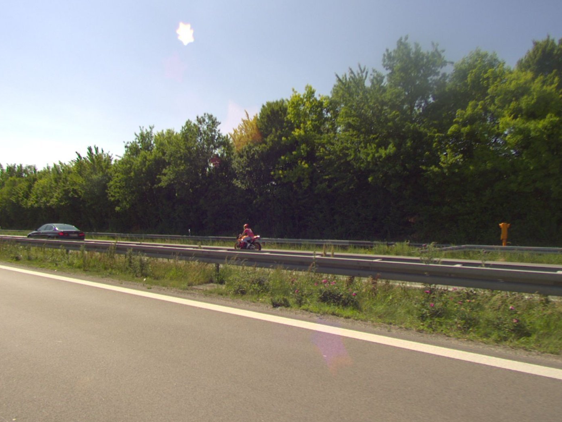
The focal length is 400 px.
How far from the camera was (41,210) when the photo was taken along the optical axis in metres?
60.3

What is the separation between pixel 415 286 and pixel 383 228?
77.7ft

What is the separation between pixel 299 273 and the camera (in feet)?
25.6

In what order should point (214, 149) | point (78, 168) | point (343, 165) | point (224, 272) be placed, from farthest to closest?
point (78, 168) → point (214, 149) → point (343, 165) → point (224, 272)

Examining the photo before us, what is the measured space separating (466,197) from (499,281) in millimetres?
23091

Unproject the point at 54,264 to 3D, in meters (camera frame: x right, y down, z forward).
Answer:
(-7.81, 1.78, 13.04)

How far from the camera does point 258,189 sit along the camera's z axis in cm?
3515

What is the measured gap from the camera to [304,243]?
3015cm

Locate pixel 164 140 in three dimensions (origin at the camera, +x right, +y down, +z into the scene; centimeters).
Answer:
(-1489, -874, 4987)

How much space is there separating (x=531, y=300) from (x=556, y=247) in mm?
22055

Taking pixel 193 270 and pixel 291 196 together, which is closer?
pixel 193 270

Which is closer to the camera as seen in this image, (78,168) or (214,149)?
(214,149)

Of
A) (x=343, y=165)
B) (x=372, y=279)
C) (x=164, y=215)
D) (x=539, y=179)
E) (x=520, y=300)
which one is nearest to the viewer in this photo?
(x=520, y=300)

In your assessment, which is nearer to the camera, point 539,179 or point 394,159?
point 539,179

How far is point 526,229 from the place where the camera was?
25569 mm

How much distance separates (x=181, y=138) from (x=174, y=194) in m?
6.57

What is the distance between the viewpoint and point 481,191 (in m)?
27.8

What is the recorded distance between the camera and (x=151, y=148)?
46624mm

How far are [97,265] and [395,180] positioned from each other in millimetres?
21921

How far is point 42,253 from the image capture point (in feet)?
50.0

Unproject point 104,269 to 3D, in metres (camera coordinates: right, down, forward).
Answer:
(-5.16, 1.68, 11.25)

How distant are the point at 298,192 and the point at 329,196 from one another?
3664mm

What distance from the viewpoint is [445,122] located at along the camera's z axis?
27.9 meters
